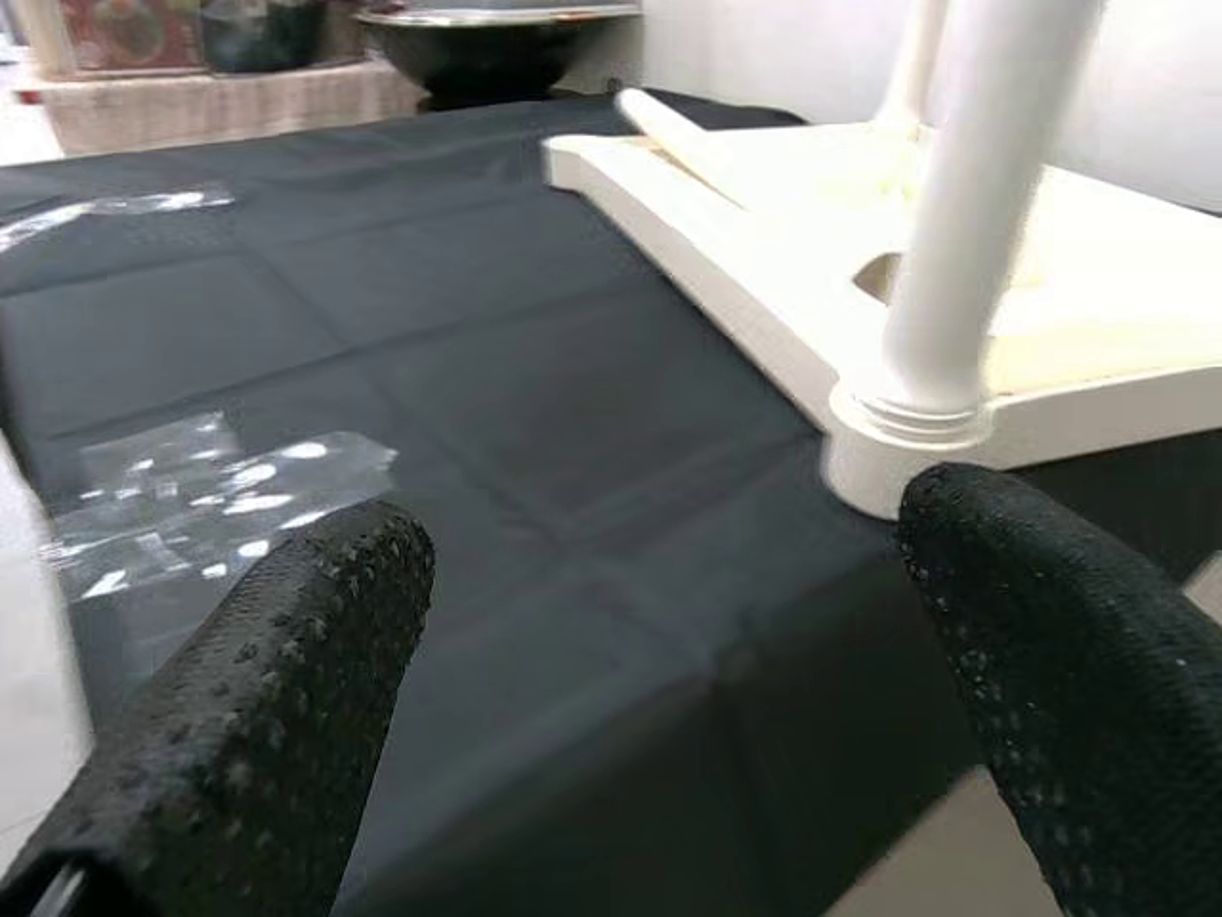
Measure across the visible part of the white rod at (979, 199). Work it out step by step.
True size ~ 3.0 cm
Edges: (927, 183), (1025, 213)
Size in the image = sqrt((1025 - 927)**2 + (213 - 183)**2) = 102 px
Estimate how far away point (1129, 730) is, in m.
0.061
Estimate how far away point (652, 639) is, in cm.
24.8
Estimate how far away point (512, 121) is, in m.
0.854
